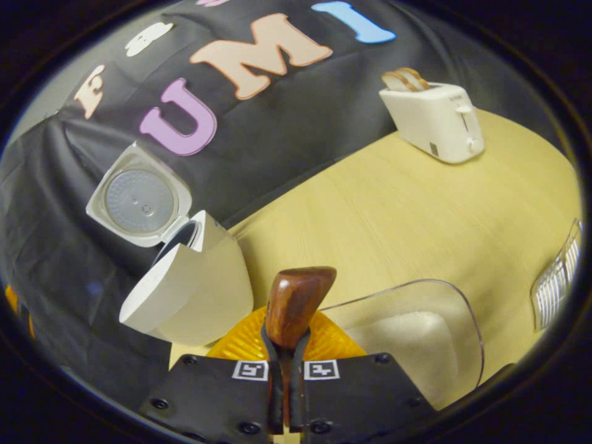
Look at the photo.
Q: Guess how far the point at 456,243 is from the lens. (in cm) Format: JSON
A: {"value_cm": 20.8}
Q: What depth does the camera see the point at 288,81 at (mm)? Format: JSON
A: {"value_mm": 439}
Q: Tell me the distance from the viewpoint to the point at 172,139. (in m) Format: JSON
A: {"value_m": 0.516}
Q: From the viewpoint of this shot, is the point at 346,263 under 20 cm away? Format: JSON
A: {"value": false}
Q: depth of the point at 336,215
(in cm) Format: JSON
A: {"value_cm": 40.0}
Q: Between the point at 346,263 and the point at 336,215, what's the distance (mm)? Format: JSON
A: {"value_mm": 132}
